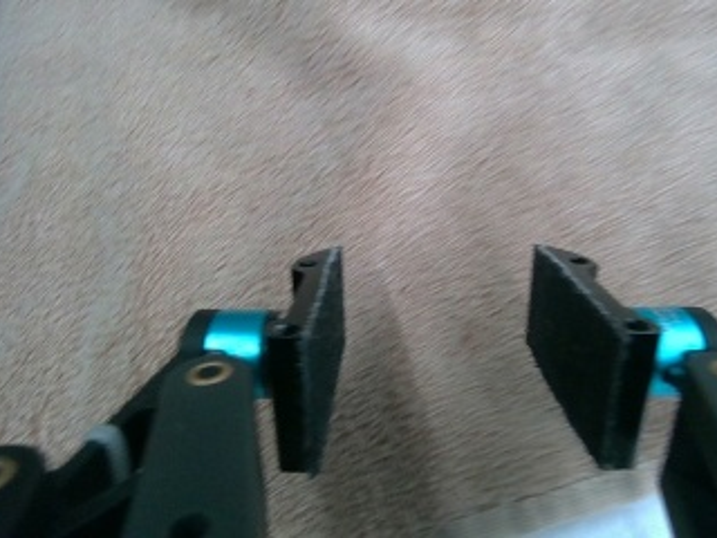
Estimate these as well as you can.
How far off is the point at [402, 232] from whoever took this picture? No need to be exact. Approx. 135 mm.
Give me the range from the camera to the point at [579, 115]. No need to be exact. Approx. 143 mm.
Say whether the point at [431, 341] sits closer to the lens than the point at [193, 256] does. Yes.
